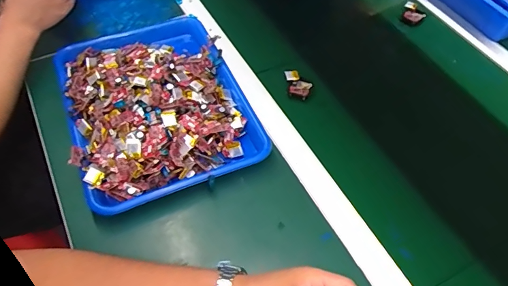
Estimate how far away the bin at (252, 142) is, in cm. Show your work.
Edge pixels: (84, 196), (265, 130)
Actual span: about 29.2 cm
Span in pixels = sqrt((265 - 84)^2 + (196 - 130)^2) = 193 px
Focal length: about 410 px
Depth = focal length * actual span / span in pixels = 410 * 29.2 / 193 = 62.0 cm
